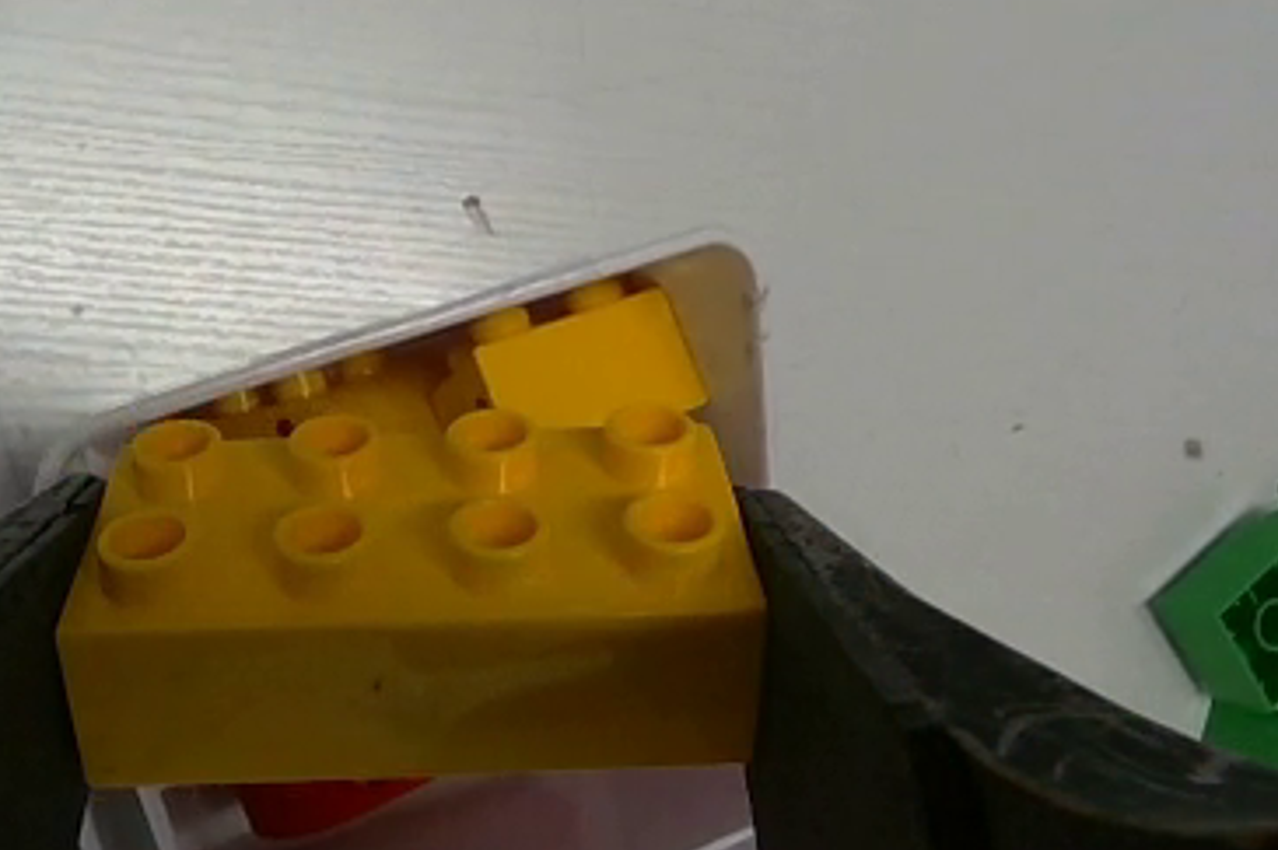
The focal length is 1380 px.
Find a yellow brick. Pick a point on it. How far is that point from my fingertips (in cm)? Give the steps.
Where the fingertips would meet: pixel (425, 517), depth ~ 14.9 cm
Yellow brick: pixel (355, 603), depth ~ 11.9 cm
Ahead = object depth - fingertip depth = 11.9 - 14.9 = -3.0 cm
Right of the fingertips ~ -0.5 cm
Down from the fingertips ~ 0.4 cm
Distance = sqrt(ahead**2 + right**2 + down**2) = sqrt((-3.0)**2 + (-0.5)**2 + 0.4**2) = 3.1 cm
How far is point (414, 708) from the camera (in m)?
0.122
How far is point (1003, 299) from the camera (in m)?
0.348
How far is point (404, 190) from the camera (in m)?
0.304
